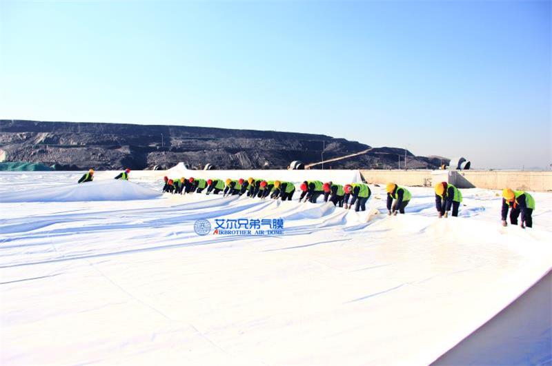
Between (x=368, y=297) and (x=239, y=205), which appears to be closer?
(x=368, y=297)

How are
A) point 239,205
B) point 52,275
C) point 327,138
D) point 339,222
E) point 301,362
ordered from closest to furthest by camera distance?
point 301,362 → point 52,275 → point 339,222 → point 239,205 → point 327,138

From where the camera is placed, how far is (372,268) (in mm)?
4215

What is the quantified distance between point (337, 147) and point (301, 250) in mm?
54814

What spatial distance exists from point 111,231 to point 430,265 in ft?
15.4

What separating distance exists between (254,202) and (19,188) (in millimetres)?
12790

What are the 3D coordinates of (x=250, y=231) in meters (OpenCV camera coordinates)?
(-0.39, 0.77, 6.46)

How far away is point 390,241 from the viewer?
226 inches

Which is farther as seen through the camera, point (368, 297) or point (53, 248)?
point (53, 248)

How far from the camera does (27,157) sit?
4700 cm

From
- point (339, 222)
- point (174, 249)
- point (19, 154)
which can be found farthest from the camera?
point (19, 154)

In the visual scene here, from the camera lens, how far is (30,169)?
35188 mm

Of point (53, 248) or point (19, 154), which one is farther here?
point (19, 154)

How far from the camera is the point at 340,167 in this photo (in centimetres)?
4209

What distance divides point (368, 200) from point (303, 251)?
760 centimetres

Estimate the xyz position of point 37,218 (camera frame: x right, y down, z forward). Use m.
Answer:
(-4.21, 0.63, 7.29)

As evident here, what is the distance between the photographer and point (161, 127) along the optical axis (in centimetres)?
6812

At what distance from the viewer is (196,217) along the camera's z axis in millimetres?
8039

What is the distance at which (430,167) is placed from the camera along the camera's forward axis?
43156 millimetres

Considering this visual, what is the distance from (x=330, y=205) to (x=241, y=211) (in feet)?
6.26

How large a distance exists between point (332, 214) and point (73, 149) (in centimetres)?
4664

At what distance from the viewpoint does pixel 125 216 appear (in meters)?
8.12

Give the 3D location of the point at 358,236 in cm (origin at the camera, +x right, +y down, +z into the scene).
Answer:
(123, 79, 614)
